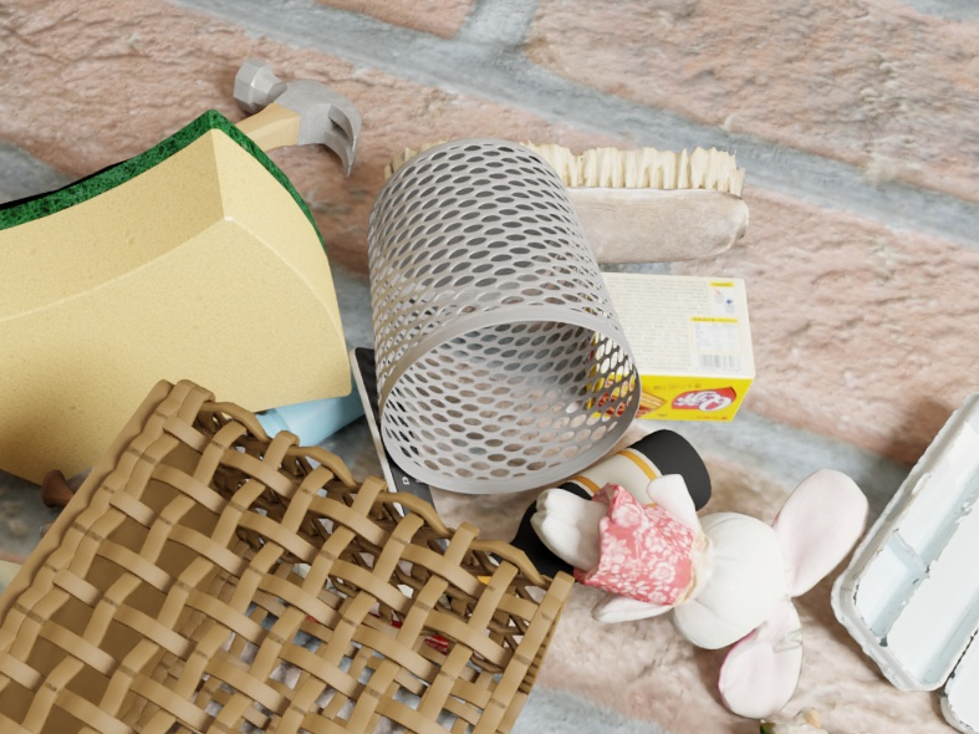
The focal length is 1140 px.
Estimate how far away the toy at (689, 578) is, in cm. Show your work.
Edges: (531, 521), (865, 521)
Actual size across the line of sight ≈ 19.6 cm
Size in pixels = 865 − 531 = 334 px
Distance = focal length × actual size / size in pixels = 1140 × 19.6 / 334 = 66.9 cm
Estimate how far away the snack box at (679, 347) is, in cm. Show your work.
Edges: (615, 310), (748, 310)
Actual size across the line of sight ≈ 9.2 cm
Size in pixels = 748 − 615 = 133 px
Distance = focal length × actual size / size in pixels = 1140 × 9.2 / 133 = 78.9 cm
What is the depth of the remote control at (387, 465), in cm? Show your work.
Edges: (358, 346), (423, 502)
Actual size across the line of sight ≈ 10.9 cm
Size in pixels = √((423 − 358)² + (502 − 346)²) = 169 px
Distance = focal length × actual size / size in pixels = 1140 × 10.9 / 169 = 73.5 cm
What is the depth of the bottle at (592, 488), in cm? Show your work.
Edges: (516, 548), (701, 456)
Actual size across the line of sight ≈ 13.1 cm
Size in pixels = √((701 − 516)² + (548 − 456)²) = 207 px
Distance = focal length × actual size / size in pixels = 1140 × 13.1 / 207 = 72.1 cm
